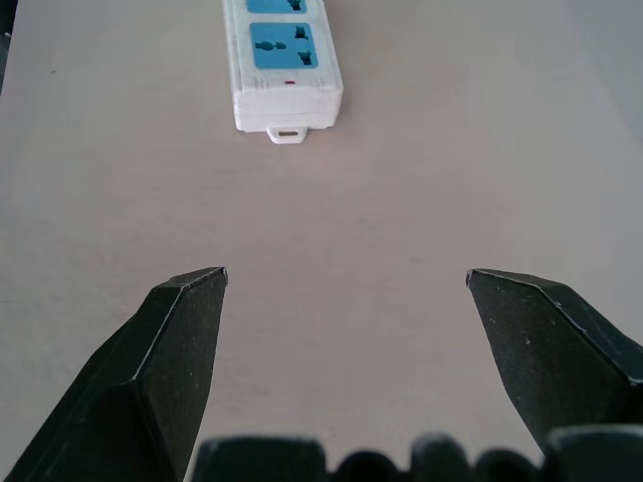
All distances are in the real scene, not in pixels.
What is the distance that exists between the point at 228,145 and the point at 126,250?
0.083 meters

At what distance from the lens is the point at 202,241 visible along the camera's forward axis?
0.686 ft

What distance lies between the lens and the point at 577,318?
67 millimetres

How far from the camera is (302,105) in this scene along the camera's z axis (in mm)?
223

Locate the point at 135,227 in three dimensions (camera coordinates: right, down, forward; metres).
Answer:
(-0.094, -0.007, 0.205)

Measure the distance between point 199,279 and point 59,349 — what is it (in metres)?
0.134

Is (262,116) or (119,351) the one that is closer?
(119,351)

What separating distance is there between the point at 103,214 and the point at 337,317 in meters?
0.132

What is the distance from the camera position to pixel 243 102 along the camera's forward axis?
0.692ft

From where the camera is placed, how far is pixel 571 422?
0.218 feet

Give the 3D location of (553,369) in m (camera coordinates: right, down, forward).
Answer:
(0.043, 0.023, 0.070)

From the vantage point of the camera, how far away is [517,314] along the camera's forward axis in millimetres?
81

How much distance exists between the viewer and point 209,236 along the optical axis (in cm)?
21.1

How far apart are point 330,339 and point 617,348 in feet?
0.476

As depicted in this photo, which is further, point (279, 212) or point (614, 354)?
point (279, 212)

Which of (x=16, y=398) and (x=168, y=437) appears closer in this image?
(x=168, y=437)

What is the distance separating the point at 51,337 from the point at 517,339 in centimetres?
19.1

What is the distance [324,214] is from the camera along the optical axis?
229 mm

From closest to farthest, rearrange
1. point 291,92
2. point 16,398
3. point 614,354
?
1. point 614,354
2. point 16,398
3. point 291,92

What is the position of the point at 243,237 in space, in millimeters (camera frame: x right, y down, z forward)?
(-39, -2, 214)

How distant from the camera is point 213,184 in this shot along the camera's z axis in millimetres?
223

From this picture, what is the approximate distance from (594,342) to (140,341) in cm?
7.3

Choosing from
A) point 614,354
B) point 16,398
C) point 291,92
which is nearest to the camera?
point 614,354
